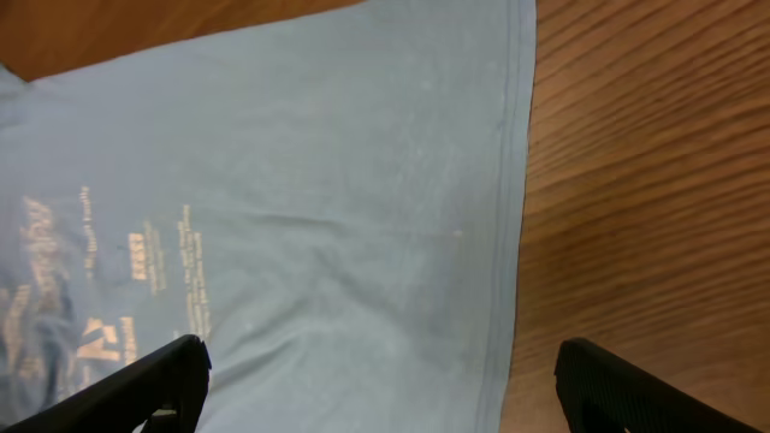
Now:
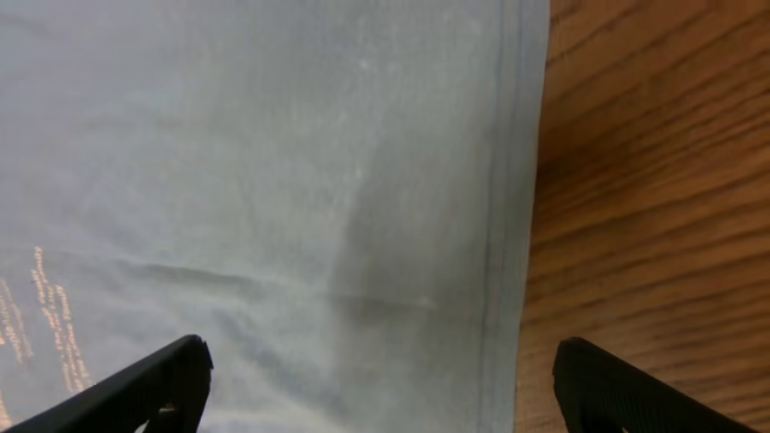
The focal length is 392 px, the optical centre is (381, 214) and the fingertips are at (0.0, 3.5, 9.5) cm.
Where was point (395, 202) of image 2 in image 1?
[442, 169]
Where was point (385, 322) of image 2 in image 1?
[429, 249]
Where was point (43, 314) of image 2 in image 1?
[181, 255]
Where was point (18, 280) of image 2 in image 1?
[166, 230]
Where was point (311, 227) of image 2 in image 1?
[384, 186]
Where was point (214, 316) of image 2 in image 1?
[310, 250]
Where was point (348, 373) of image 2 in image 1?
[402, 288]
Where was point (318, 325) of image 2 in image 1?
[383, 253]
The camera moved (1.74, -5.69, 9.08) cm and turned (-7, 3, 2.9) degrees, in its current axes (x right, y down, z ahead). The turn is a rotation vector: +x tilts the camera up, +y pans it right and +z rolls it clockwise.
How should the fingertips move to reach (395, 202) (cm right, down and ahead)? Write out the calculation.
Same point in image 1: (442, 169)
Lens distortion: small
With the camera's turn undone = (442, 169) rotated by (7, -3, -2.9) degrees = (419, 117)
Parallax in y = 117 − 202 = -85 px
Pixels from centre = 117 − 214 = -97 px
Depth = (focal length × move down − pixels from centre × move ahead) ÷ parallax = (392 × (-5.69) − (-97) × 9.08) ÷ (-85) = (-2230.48 − (-880.76)) ÷ (-85) = -1349.72 ÷ (-85) = 15.9 cm
Right of the camera = (x − centre x) × depth ÷ focal length = (395 − 381) × 15.9 ÷ 392 = 0.6 cm
Down from the camera = (y − centre y) × depth ÷ focal length = (202 − 214) × 15.9 ÷ 392 = -0.5 cm
From the fingertips = (right, down, depth) − fingertips = (0.6, -0.5, 15.9) − (0.0, 3.5, 9.5) = (0.6, -4.0, 6.4) cm
If I closed now, would that point be between the fingertips? no
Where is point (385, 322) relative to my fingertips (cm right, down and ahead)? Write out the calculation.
Same point in image 1: (429, 249)
Lens distortion: small
With the camera's turn undone = (429, 249) rotated by (7, -3, -2.9) degrees = (409, 199)
Parallax in y = 199 − 322 = -123 px
Pixels from centre = 199 − 214 = -15 px
Depth = (focal length × move down − pixels from centre × move ahead) ÷ parallax = (392 × (-5.69) − (-15) × 9.08) ÷ (-123) = (-2230.48 − (-136.2)) ÷ (-123) = -2094.28 ÷ (-123) = 17.0 cm
Right of the camera = (x − centre x) × depth ÷ focal length = (385 − 381) × 17.0 ÷ 392 = 0.2 cm
Down from the camera = (y − centre y) × depth ÷ focal length = (322 − 214) × 17.0 ÷ 392 = 4.7 cm
From the fingertips = (right, down, depth) − fingertips = (0.2, 4.7, 17.0) − (0.0, 3.5, 9.5) = (0.2, 1.2, 7.5) cm
If I closed now, would that point be between the fingertips? no
